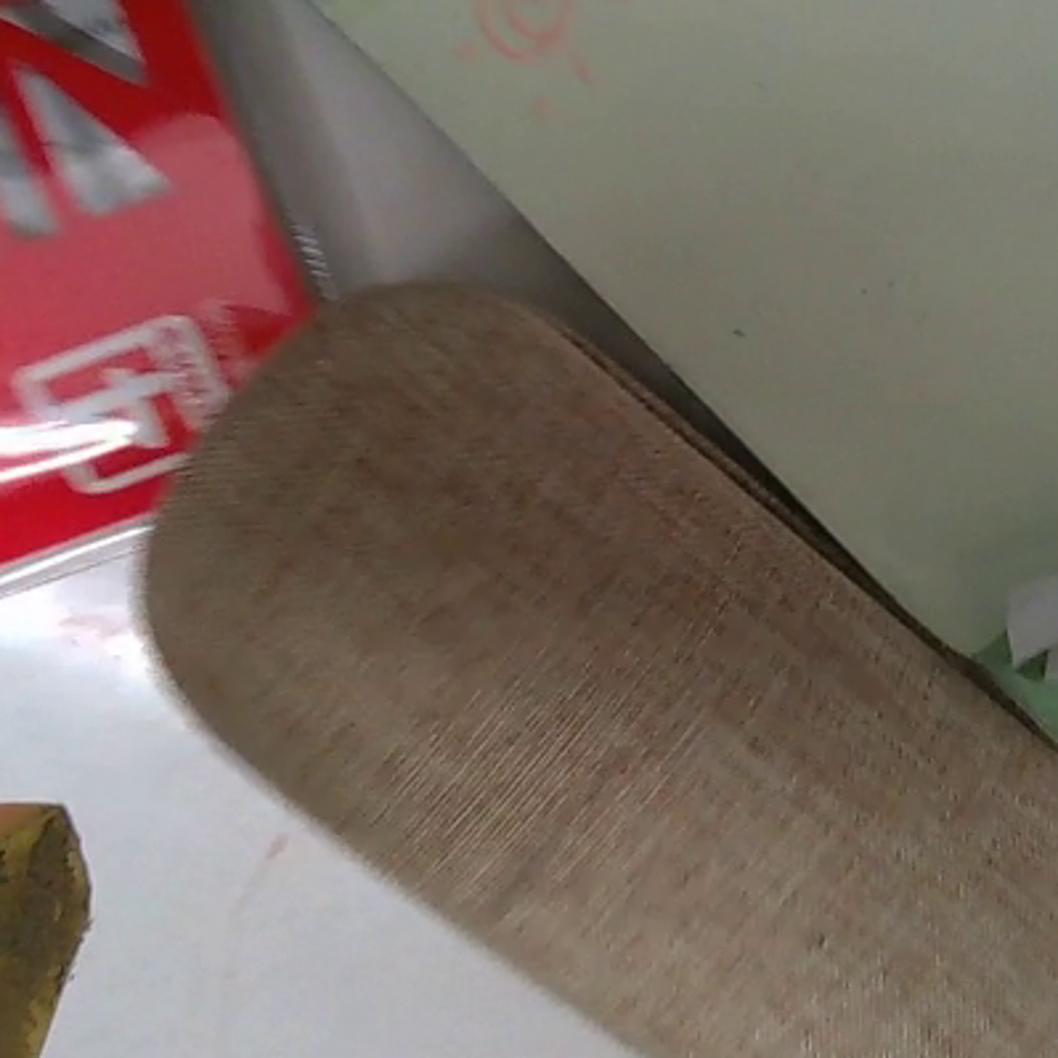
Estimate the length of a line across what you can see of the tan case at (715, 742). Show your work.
Physical size: about 5.7 cm
Endpoints: (522, 969), (852, 584)
Size in pixels = sqrt((852 - 522)^2 + (969 - 584)^2) = 507 px
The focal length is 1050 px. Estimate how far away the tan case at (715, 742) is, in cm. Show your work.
Depth = focal length * physical size / size in pixels = 1050 * 5.7 / 507 = 11.8 cm
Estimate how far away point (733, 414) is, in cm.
11.6
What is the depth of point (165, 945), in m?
0.15
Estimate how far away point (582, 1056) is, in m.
0.16
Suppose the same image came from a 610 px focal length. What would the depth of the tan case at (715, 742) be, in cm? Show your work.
Depth = focal length * physical size / size in pixels = 610 * 5.7 / 507 = 6.9 cm
